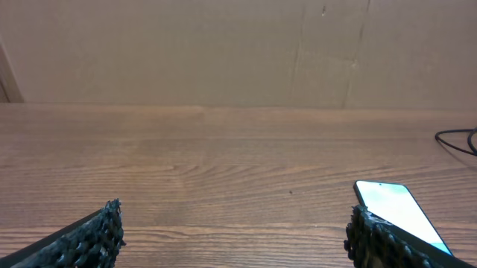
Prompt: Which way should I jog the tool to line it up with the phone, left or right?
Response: right

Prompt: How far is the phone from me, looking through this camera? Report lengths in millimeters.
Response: about 332 millimetres

